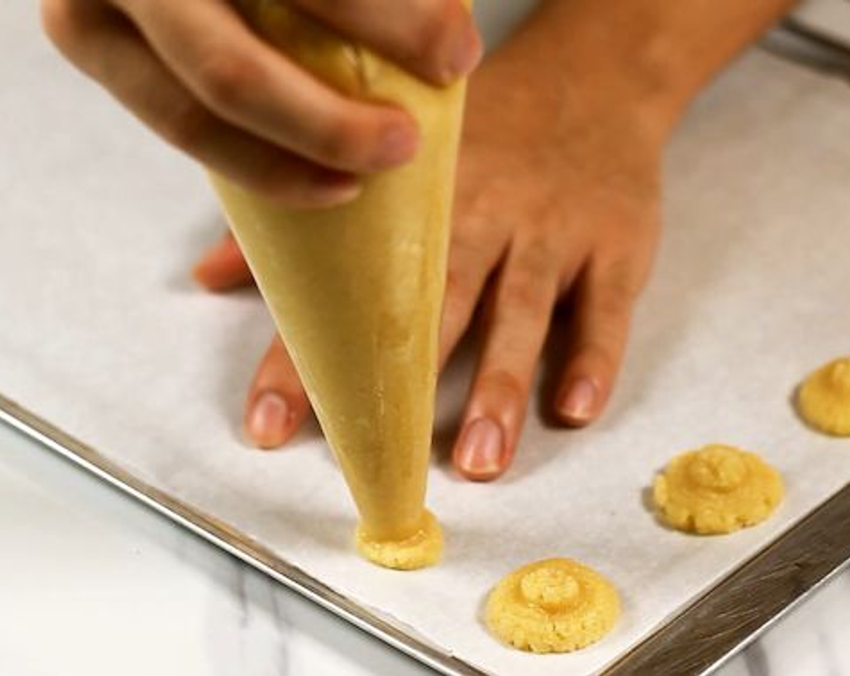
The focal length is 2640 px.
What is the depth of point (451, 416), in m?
0.738
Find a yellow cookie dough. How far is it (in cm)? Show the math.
Location: (552, 606)
Endpoints: (485, 611), (619, 601)
Apparent size = √((619 − 485)² + (611 − 601)²) = 134 px
Real size ≈ 3.4 cm
Distance from the camera = focal length × real size / apparent size = 2640 × 3.4 / 134 = 67.0 cm
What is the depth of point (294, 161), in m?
0.557
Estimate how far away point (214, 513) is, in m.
0.705
